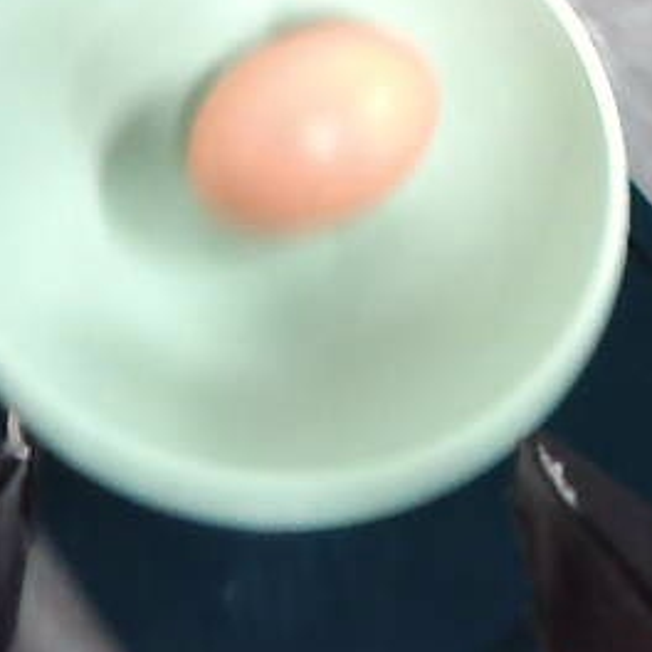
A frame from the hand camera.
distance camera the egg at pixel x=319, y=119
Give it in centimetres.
26.5 cm or so.
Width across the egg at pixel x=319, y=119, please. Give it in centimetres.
I'd estimate 6.2 cm.
